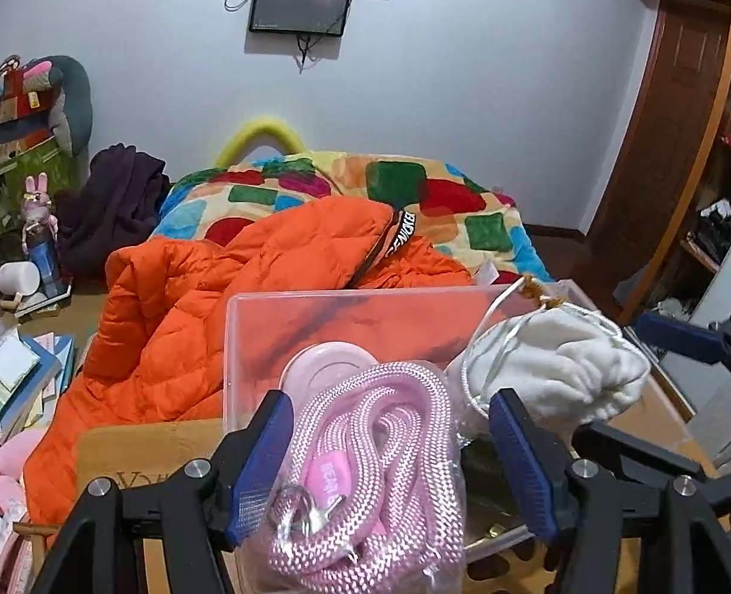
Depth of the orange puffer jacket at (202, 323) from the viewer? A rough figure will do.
12 inches
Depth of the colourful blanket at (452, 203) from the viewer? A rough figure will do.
32 inches
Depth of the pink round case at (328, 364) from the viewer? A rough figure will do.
8 inches
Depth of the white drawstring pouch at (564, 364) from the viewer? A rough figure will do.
5 inches
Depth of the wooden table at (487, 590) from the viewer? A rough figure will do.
6 inches
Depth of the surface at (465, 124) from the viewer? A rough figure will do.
67 inches
